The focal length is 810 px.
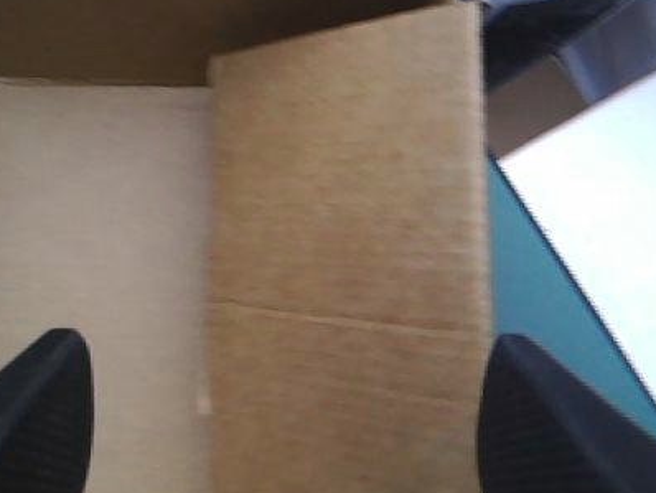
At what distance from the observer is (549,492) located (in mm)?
100

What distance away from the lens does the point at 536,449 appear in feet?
0.338

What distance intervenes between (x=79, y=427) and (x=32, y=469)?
18 millimetres

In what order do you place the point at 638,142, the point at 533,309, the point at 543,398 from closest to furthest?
the point at 543,398 < the point at 533,309 < the point at 638,142

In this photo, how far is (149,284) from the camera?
308 mm

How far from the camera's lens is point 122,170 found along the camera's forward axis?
12.40 inches

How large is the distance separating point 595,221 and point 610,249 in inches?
0.55

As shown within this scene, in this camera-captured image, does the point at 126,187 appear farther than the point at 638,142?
No

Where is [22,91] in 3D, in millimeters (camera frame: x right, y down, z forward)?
(-121, -61, 312)

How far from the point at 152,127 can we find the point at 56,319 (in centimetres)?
8.1

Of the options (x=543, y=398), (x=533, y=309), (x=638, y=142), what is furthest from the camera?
(x=638, y=142)

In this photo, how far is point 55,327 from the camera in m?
0.302

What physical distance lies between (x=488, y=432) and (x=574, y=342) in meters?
0.185

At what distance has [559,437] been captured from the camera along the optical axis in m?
0.096

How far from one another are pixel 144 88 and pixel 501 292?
0.513 ft

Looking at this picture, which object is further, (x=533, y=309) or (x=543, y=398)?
(x=533, y=309)

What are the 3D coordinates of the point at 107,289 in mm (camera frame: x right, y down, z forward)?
(-83, 16, 305)

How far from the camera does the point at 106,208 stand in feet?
1.030

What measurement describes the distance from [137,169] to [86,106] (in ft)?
0.104

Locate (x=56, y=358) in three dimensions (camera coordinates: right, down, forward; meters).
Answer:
(-0.035, 0.015, 0.106)

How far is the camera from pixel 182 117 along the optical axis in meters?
0.315

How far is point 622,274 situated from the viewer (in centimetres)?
38.3
